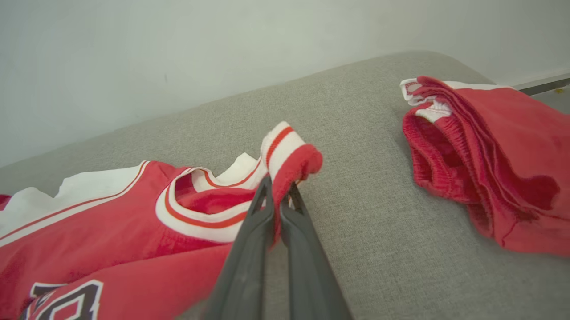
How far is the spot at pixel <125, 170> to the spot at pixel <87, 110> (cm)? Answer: 37.9
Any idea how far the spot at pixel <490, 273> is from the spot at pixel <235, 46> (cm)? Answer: 51.6
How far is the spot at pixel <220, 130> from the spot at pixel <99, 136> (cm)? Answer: 24.0
